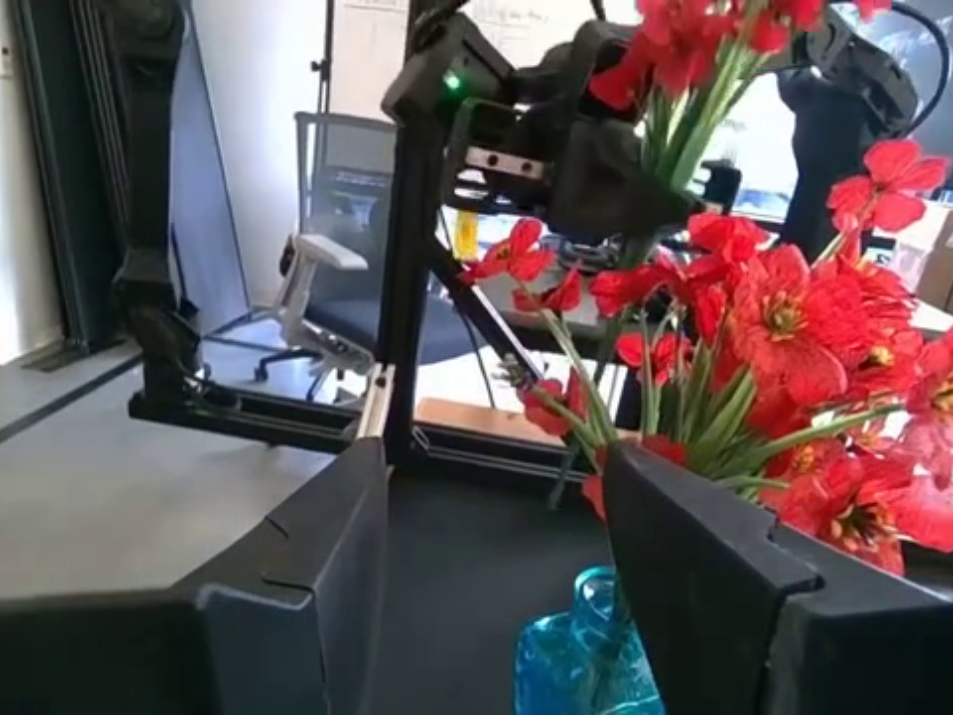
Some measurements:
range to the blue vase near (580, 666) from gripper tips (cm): 23.2
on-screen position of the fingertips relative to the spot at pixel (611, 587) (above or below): above
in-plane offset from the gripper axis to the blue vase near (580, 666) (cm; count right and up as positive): (4.6, -18.4)
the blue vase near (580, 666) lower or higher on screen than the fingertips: lower
